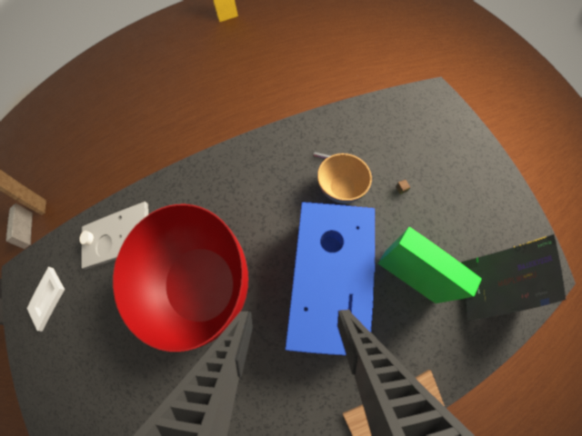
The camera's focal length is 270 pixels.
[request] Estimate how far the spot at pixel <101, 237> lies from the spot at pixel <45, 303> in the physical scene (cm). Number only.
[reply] 25.5
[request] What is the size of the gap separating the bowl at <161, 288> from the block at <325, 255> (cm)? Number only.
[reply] 6.2
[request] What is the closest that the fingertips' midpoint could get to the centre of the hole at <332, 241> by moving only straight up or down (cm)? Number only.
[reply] 11.2
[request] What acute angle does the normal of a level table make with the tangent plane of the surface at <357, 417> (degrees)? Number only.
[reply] 90
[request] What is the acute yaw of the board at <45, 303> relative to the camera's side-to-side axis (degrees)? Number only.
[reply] 54
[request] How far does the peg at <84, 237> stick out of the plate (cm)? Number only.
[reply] 1.5
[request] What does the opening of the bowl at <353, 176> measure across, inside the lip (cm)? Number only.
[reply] 8.8
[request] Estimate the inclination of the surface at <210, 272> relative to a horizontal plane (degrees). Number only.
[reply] 0
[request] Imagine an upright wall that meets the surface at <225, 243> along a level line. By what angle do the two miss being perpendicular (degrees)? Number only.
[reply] 55
